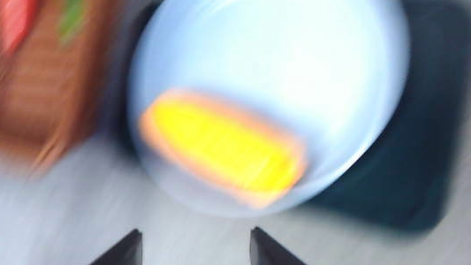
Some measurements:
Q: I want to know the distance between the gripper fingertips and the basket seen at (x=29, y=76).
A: That's about 38.3 cm.
